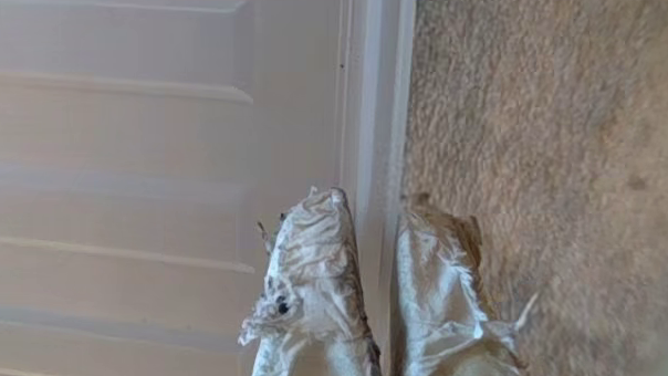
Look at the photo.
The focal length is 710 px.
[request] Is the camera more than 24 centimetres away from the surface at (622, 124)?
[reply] Yes.
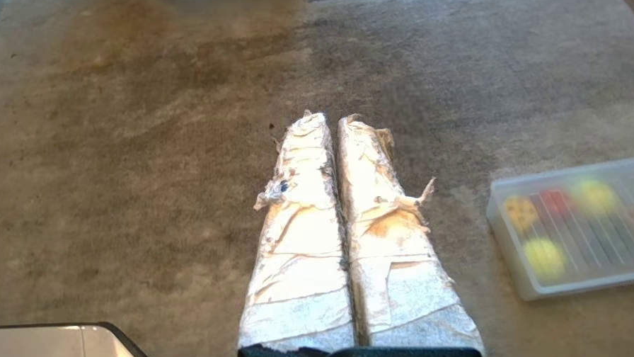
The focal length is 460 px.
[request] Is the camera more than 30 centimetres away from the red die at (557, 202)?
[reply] Yes.
